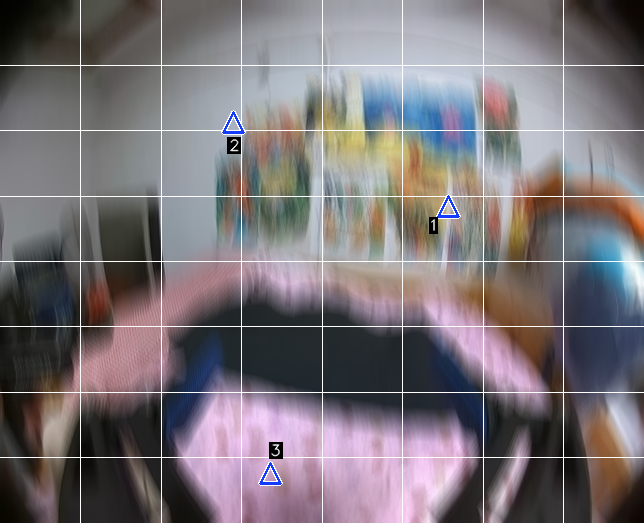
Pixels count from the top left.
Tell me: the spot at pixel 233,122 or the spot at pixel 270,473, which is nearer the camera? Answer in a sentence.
In this photo, of the spot at pixel 233,122 and the spot at pixel 270,473, the one closer to the camera is the spot at pixel 270,473.
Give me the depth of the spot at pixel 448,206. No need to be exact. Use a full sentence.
The distance from the camera to the spot at pixel 448,206 comes out to 934 mm.
